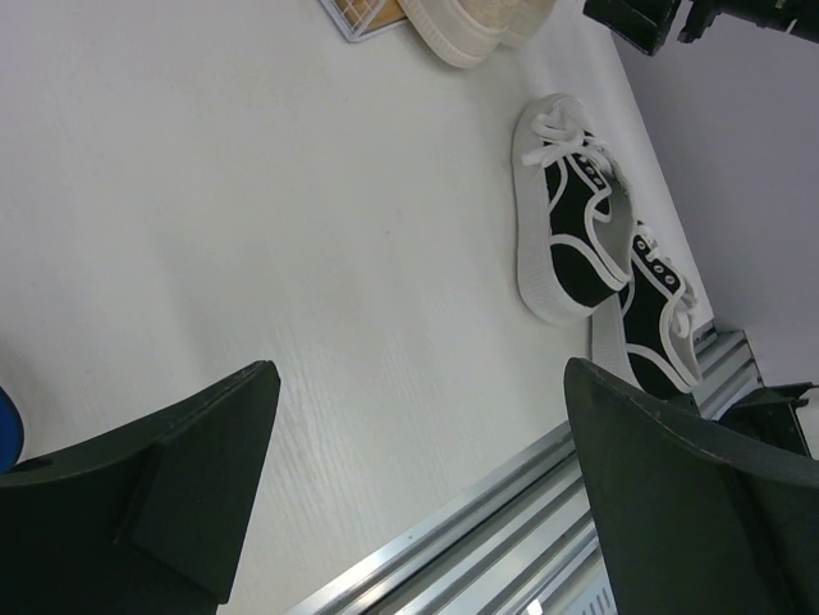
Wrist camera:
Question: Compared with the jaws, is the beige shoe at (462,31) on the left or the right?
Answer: right

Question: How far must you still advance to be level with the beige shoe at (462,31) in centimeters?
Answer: 36.6

